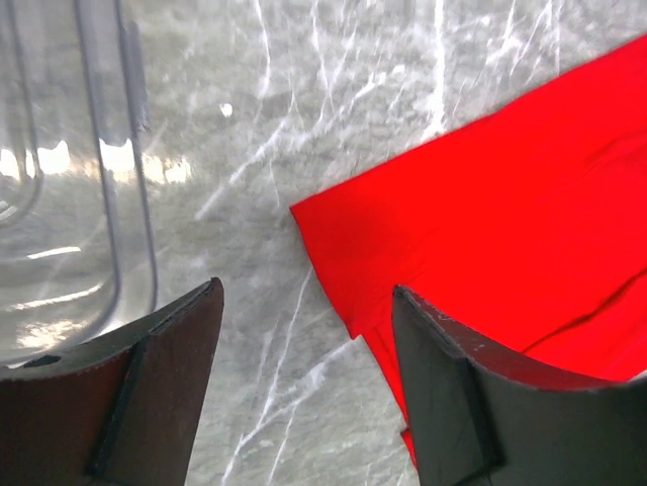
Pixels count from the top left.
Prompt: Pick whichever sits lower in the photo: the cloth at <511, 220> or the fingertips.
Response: The fingertips

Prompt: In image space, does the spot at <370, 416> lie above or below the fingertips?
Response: Below

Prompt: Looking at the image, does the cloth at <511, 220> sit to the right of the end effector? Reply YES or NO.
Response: YES

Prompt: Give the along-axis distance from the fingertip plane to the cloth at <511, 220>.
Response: About 128 millimetres

